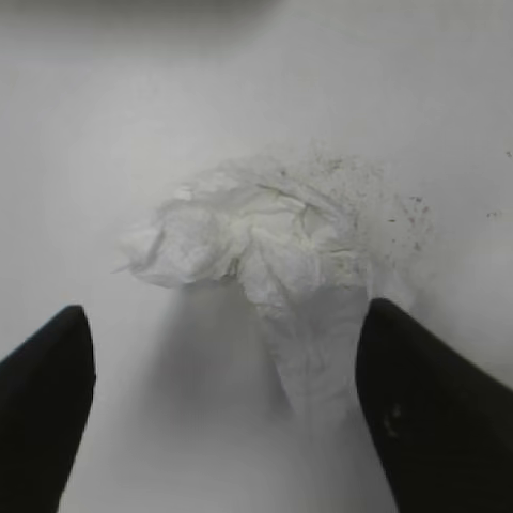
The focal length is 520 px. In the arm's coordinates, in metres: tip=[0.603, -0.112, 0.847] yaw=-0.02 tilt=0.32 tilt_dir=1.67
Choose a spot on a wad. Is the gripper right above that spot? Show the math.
Wad: at (262, 236)
Going straight down, the gripper lands at: (231, 285)
Gap right in the picture: about 0.011 m
Gap up in the picture: about 0.020 m
Picture right, in the arm's axes = (cos(yaw), sin(yaw)) = (cos(-0.02), sin(-0.02)) = (1.000, -0.020)
Picture up, in the arm's axes = (-sin(yaw), cos(yaw)) = (0.020, 1.000)
Move = gap right * picture right + gap up * picture up = 0.011 * (1.000, -0.020) + 0.020 * (0.020, 1.000) = (0.011, 0.020) m
New position = tip + move = (0.603, -0.112) + (0.011, 0.020) = (0.614, -0.092) m
Distance to move = sqrt(0.011^2 + 0.020^2) = 0.023 m
Lined up (within 0.02 m)? 0.023 >= 0.02, so no
